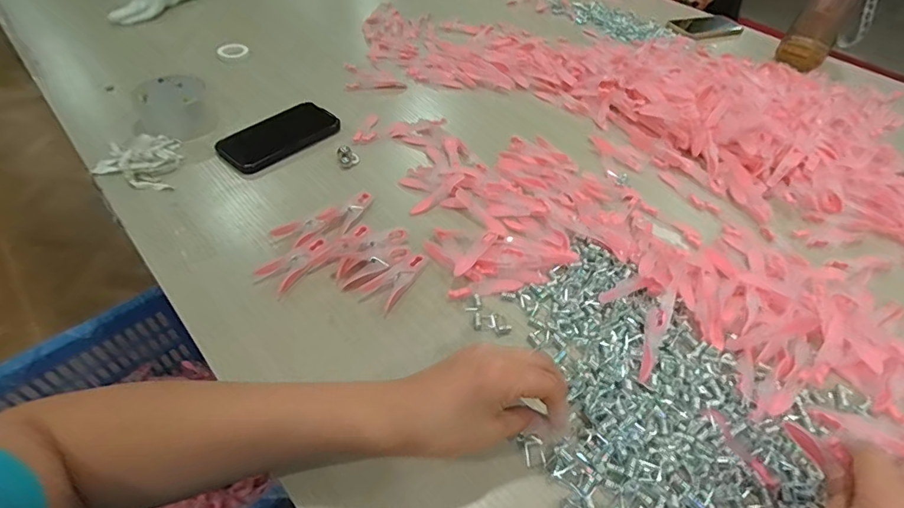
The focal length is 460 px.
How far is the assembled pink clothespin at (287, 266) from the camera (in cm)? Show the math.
Opposite edges: (256, 281), (326, 242)
Physical size across the view ≈ 7.9 cm
Size in pixels = √((326 − 256)² + (281 − 242)²) = 80 px
Depth = focal length × physical size / size in pixels = 460 × 7.9 / 80 = 45.4 cm
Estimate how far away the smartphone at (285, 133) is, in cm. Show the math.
Opposite edges: (225, 161), (330, 112)
Physical size across the view ≈ 14.7 cm
Size in pixels = √((330 − 225)² + (161 − 112)²) = 116 px
Depth = focal length × physical size / size in pixels = 460 × 14.7 / 116 = 58.3 cm
